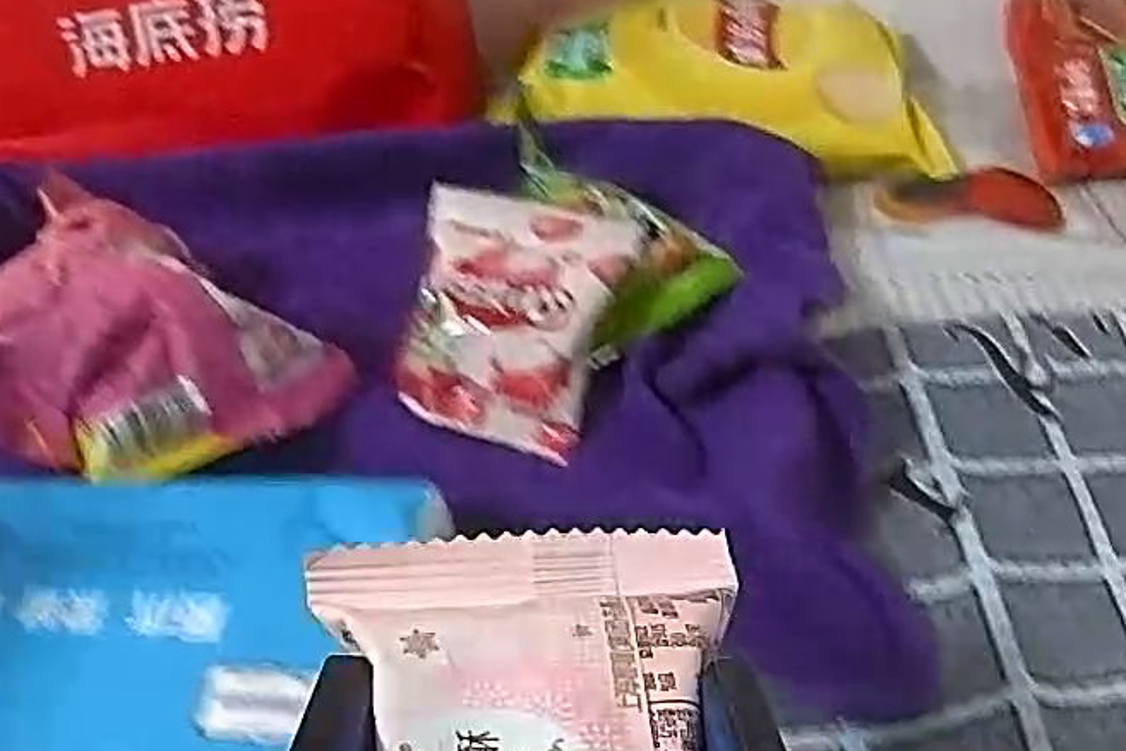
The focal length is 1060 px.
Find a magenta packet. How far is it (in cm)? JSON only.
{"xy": [125, 352], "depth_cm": 28.8}
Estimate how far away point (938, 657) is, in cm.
24.2
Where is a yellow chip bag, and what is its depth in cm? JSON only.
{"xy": [742, 69], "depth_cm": 41.7}
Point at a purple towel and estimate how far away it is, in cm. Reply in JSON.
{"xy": [691, 369], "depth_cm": 30.5}
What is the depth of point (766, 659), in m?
0.24
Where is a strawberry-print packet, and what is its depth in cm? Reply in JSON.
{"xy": [511, 326], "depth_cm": 31.2}
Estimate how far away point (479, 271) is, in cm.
32.3
